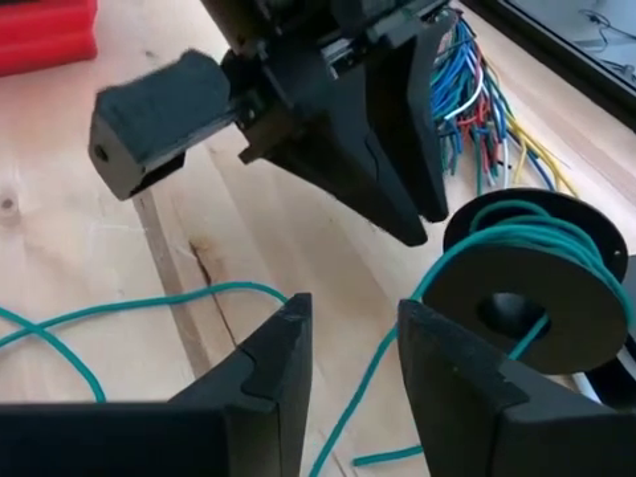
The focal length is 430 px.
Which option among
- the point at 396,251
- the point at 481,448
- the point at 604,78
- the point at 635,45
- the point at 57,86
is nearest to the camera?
the point at 481,448

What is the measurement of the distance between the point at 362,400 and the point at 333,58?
0.416 ft

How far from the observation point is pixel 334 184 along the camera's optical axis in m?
0.17

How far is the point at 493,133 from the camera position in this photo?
0.26 m

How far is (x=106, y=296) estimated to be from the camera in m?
0.17

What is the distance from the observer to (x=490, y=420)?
0.198ft

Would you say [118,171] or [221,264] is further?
[221,264]

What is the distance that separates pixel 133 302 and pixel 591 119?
1.140 ft

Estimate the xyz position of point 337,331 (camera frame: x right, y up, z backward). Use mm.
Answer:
(8, -39, -177)

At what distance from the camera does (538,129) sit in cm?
30.7

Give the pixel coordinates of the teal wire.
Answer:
(362,382)

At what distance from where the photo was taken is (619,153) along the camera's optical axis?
307 mm

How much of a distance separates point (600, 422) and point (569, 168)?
0.29 metres

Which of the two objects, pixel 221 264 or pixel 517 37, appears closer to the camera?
pixel 221 264

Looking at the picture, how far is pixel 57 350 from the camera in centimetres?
15.3

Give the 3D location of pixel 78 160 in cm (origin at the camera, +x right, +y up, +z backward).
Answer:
(-11.9, 3.8, -21.2)

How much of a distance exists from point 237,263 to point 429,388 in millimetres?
124

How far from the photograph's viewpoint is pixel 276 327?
0.273ft
